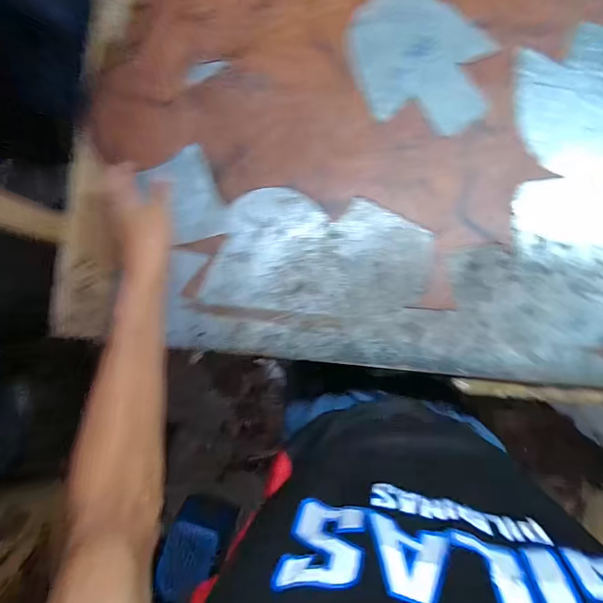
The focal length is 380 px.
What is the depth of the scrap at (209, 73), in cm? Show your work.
Edge pixels: (185, 81), (229, 62)
Real size ~ 6.8 cm
Size in the image = sqrt((229 - 185)**2 + (81 - 62)**2) = 48 px
Depth = focal length * real size / size in the image = 380 * 6.8 / 48 = 53.8 cm
